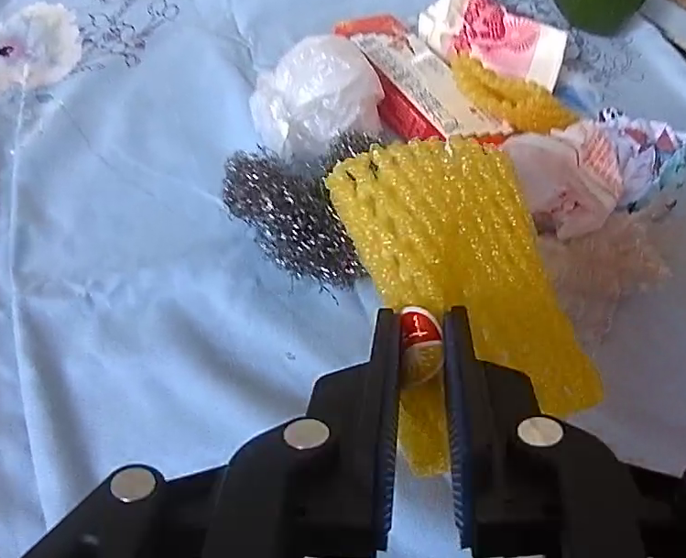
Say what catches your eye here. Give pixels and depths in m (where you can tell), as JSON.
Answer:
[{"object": "foam net", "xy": [454, 241]}, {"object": "table", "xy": [107, 258], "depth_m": 0.226}]

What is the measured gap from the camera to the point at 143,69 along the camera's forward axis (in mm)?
290

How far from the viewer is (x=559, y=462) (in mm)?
74

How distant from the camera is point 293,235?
0.214m

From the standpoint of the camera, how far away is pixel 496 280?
13.5cm

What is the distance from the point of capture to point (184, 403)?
0.197m

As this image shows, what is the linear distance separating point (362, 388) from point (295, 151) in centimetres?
16.3

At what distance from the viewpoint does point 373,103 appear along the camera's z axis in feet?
0.804

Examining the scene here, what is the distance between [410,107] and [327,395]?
206mm

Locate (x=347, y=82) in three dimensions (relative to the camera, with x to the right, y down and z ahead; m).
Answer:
(0.001, -0.085, 0.235)

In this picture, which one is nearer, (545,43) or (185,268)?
(185,268)

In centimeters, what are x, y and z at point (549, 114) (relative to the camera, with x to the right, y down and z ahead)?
(10.4, -8.1, 26.3)

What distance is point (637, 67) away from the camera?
366 mm

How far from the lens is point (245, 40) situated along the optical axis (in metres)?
0.312

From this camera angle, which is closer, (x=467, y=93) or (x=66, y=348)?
(x=66, y=348)

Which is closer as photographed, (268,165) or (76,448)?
(76,448)

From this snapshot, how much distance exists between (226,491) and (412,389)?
0.059 m

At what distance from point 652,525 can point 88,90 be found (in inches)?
12.15
